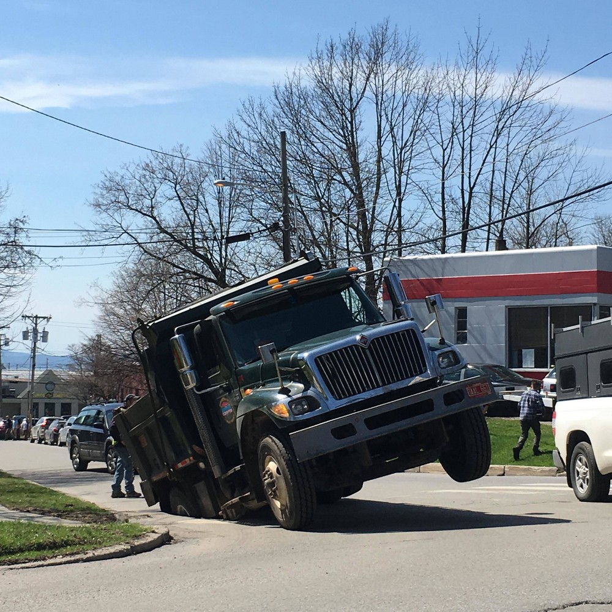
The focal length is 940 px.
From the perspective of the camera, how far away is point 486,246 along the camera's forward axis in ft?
155

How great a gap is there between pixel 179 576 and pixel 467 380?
3.91m

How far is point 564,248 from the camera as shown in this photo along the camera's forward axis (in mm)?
32438

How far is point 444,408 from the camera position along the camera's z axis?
32.8 ft

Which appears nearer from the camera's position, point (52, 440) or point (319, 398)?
point (319, 398)

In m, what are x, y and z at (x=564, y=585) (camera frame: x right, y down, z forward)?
(1.82, 1.97, 6.64)

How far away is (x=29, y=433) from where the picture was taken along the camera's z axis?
6562cm

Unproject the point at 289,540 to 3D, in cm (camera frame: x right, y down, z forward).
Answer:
(-17, 243, 974)

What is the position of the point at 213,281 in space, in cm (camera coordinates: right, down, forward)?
(-403, -106, 4119)

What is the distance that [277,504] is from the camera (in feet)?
34.0

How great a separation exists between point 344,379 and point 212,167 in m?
32.5

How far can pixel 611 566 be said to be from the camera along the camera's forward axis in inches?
288

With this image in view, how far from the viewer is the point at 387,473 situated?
415 inches

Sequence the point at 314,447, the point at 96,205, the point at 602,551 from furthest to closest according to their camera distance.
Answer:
the point at 96,205, the point at 314,447, the point at 602,551

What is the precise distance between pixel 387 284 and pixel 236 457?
9.34ft

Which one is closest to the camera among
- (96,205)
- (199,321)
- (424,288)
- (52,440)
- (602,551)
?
(602,551)

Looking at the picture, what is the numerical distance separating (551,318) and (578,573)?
26491 mm

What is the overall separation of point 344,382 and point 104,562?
9.93 ft

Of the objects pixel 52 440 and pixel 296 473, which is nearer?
pixel 296 473

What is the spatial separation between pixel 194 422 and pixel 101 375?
2174 inches

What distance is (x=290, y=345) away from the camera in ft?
36.5

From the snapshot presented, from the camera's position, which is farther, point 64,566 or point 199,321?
point 199,321

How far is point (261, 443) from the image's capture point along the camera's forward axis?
10305mm
